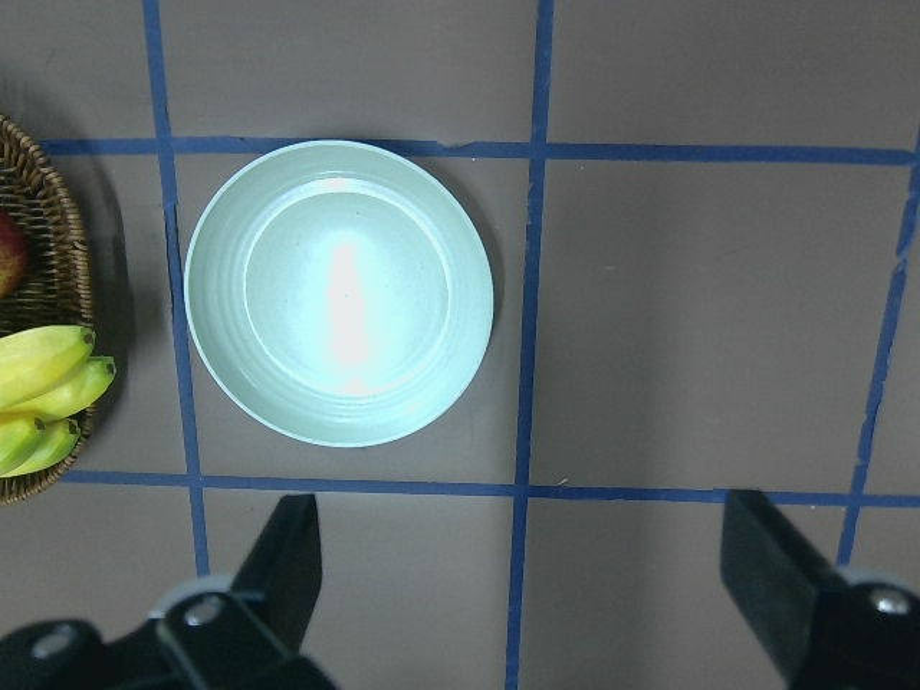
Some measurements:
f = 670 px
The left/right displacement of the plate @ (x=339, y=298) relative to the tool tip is 11 centimeters to the left.
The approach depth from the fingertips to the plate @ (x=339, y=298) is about 29 centimeters.
